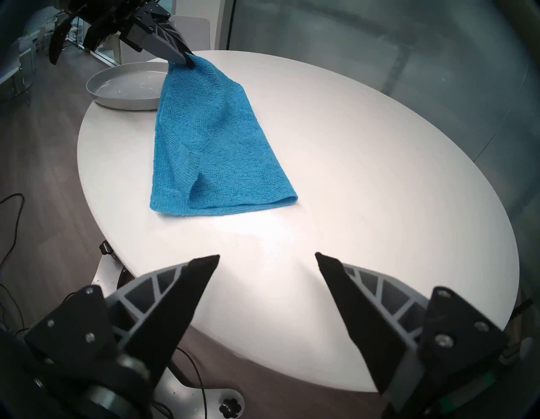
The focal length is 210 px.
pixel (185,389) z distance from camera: 52.5 cm
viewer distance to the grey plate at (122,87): 29.1 cm
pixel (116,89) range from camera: 28.3 cm
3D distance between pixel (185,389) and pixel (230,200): 69.9 cm
